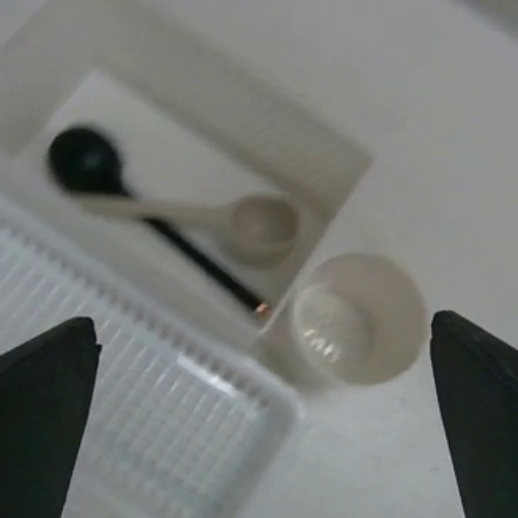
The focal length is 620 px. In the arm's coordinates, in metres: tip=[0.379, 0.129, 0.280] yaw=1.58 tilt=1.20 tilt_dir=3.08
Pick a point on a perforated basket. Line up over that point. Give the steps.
Perforated basket: at (164, 394)
Where the gripper would land: (207, 404)
Offset right in the image ≈ -0.027 m
Offset up in the image ≈ 0.005 m
Image right, in the arm's axes = (cos(yaw), sin(yaw)) = (cos(1.58), sin(1.58)) = (-0.009, 1.000)
Image up, in the arm's axes = (-sin(yaw), cos(yaw)) = (-1.000, -0.009)
Move = offset right × image right + offset up × image up = -0.027 × (-0.009, 1.000) + 0.005 × (-1.000, -0.009) = (-0.005, -0.027) m
Target = tip + move = (0.379, 0.129) + (-0.005, -0.027) = (0.374, 0.102) m
Length of the move = √((-0.005)² + (-0.027)²) = 0.027 m
Already lined up (within 0.02 m)? 0.027 ≥ 0.02, so no
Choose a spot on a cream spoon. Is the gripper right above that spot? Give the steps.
Cream spoon: at (203, 208)
Where the gripper would land: (207, 404)
Offset right in the image ≈ -0.007 m
Offset up in the image ≈ 0.127 m
Image right, in the arm's axes = (cos(yaw), sin(yaw)) = (cos(1.58), sin(1.58)) = (-0.009, 1.000)
Image up, in the arm's axes = (-sin(yaw), cos(yaw)) = (-1.000, -0.009)
Move = offset right × image right + offset up × image up = -0.007 × (-0.009, 1.000) + 0.127 × (-1.000, -0.009) = (-0.127, -0.008) m
Target = tip + move = (0.379, 0.129) + (-0.127, -0.008) = (0.252, 0.121) m
Length of the move = √((-0.127)² + (-0.008)²) = 0.127 m
Lined up (within 0.02 m)? 0.127 ≥ 0.02, so no
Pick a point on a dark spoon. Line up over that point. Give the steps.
Dark spoon: at (87, 161)
Where the gripper would land: (207, 404)
Offset right in the image ≈ -0.082 m
Offset up in the image ≈ 0.147 m
Image right, in the arm's axes = (cos(yaw), sin(yaw)) = (cos(1.58), sin(1.58)) = (-0.009, 1.000)
Image up, in the arm's axes = (-sin(yaw), cos(yaw)) = (-1.000, -0.009)
Move = offset right × image right + offset up × image up = -0.082 × (-0.009, 1.000) + 0.147 × (-1.000, -0.009) = (-0.146, -0.083) m
Target = tip + move = (0.379, 0.129) + (-0.146, -0.083) = (0.233, 0.046) m
Length of the move = √((-0.146)² + (-0.083)²) = 0.168 m
Already lined up (within 0.02 m)? 0.168 ≥ 0.02, so no
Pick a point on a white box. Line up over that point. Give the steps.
White box: at (251, 126)
Where the gripper would land: (207, 404)
Offset right in the image ≈ 0.020 m
Offset up in the image ≈ 0.167 m
Image right, in the arm's axes = (cos(yaw), sin(yaw)) = (cos(1.58), sin(1.58)) = (-0.009, 1.000)
Image up, in the arm's axes = (-sin(yaw), cos(yaw)) = (-1.000, -0.009)
Move = offset right × image right + offset up × image up = 0.020 × (-0.009, 1.000) + 0.167 × (-1.000, -0.009) = (-0.167, 0.018) m
Target = tip + move = (0.379, 0.129) + (-0.167, 0.018) = (0.212, 0.147) m
Length of the move = √((-0.167)² + 0.018²) = 0.168 m
Already lined up (within 0.02 m)? 0.168 ≥ 0.02, so no
